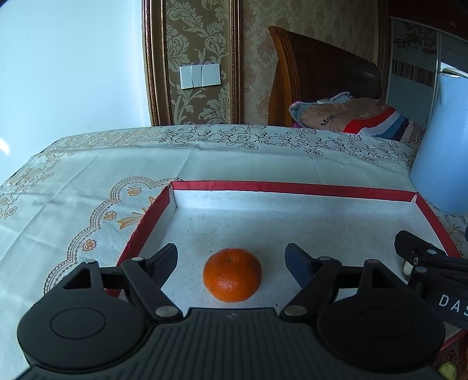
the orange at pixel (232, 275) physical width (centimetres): 4.4
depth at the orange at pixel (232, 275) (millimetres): 143
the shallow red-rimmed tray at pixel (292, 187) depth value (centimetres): 23.1
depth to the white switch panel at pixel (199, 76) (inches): 29.7
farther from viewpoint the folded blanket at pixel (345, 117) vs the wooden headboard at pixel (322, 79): wooden headboard
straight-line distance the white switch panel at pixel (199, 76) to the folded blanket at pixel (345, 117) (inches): 27.2
